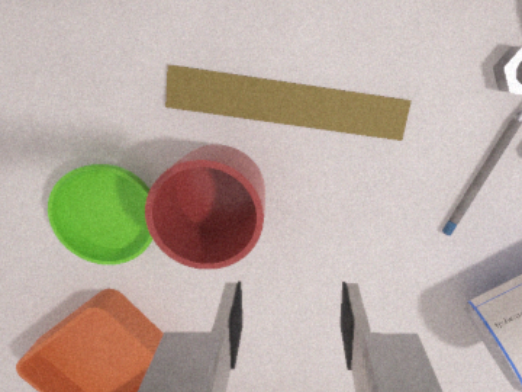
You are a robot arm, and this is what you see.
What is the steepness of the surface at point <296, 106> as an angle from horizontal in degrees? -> 0
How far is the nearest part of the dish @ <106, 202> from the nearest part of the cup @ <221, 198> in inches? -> 0.3
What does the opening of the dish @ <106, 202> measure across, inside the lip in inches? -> 3.0
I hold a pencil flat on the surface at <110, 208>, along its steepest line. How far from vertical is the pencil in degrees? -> 90
